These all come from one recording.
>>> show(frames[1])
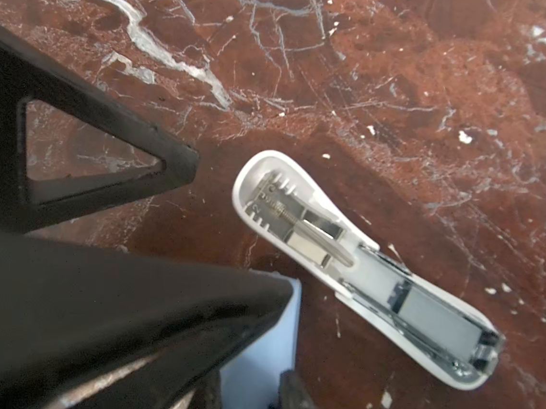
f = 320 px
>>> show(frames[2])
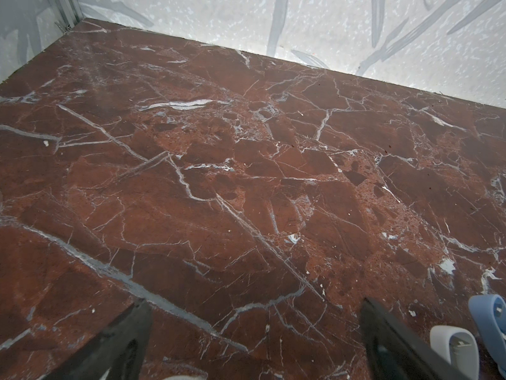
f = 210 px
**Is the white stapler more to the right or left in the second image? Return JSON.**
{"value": "right"}

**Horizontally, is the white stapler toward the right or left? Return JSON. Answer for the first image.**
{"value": "right"}

